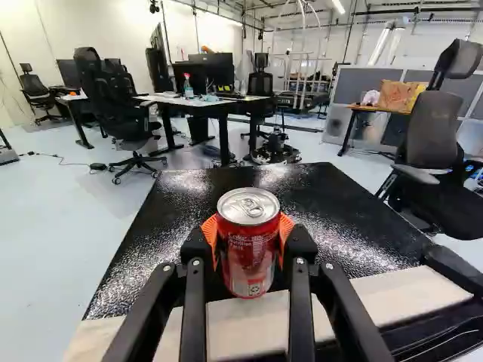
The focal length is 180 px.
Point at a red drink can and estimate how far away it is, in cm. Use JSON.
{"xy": [249, 210], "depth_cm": 15.5}
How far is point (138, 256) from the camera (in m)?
0.235
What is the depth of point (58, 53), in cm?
377.3
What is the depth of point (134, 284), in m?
0.203
